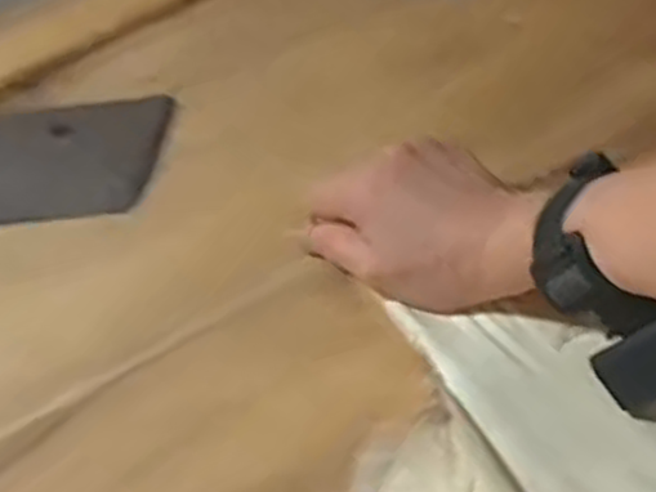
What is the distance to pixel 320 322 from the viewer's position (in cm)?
50.0

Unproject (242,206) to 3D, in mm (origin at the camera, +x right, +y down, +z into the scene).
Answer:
(-50, -23, 562)

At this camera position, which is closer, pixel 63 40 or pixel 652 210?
pixel 652 210

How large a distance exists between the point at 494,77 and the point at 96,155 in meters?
0.255

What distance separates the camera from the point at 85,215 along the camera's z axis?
1.877 feet

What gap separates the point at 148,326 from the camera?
1.702 feet

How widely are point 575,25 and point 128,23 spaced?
0.307 m

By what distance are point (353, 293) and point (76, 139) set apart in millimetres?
219

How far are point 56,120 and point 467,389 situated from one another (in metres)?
0.328

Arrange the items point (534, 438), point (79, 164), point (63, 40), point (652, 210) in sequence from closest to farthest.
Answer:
point (652, 210)
point (534, 438)
point (79, 164)
point (63, 40)

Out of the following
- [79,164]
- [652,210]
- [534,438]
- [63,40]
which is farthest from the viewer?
[63,40]

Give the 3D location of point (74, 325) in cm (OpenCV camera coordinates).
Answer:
(-13.8, 4.4, 52.6)

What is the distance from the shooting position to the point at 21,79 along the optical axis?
0.653 meters

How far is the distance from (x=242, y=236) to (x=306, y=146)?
7.2cm

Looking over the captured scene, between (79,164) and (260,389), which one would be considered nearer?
(260,389)

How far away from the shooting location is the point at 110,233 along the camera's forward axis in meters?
0.563

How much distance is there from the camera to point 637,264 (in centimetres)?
37.4

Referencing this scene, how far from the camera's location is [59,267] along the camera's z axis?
21.67 inches

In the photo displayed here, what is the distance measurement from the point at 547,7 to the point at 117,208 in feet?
1.031

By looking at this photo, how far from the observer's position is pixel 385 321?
1.599 ft

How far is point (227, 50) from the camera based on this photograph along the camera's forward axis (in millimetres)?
638

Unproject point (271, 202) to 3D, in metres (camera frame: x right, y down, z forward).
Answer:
(-0.033, -0.025, 0.560)

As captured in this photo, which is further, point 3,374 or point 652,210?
point 3,374
